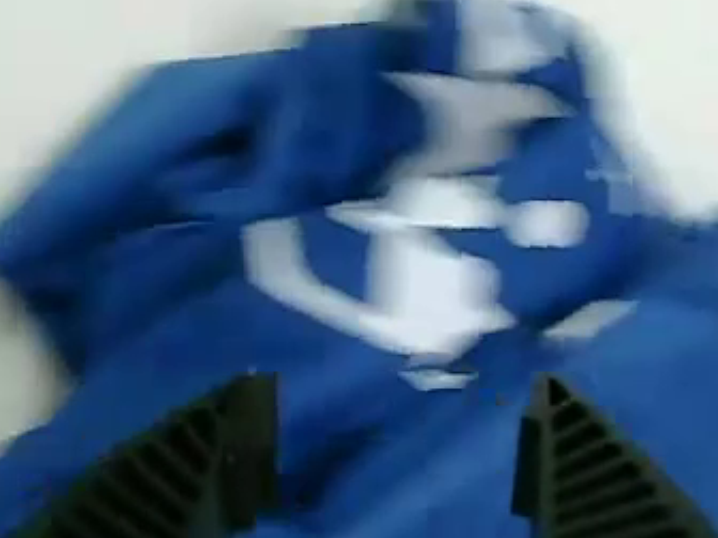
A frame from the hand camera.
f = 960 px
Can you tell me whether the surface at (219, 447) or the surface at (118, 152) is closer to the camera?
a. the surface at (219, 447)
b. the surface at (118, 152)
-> a. the surface at (219, 447)
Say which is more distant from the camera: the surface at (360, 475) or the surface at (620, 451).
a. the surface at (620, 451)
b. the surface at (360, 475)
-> b. the surface at (360, 475)
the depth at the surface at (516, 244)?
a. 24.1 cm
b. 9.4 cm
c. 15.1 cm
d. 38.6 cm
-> a. 24.1 cm
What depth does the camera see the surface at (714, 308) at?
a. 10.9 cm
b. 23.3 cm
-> b. 23.3 cm
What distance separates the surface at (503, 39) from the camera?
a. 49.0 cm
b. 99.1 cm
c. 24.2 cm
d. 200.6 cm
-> c. 24.2 cm
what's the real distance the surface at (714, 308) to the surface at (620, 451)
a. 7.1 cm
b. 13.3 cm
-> b. 13.3 cm
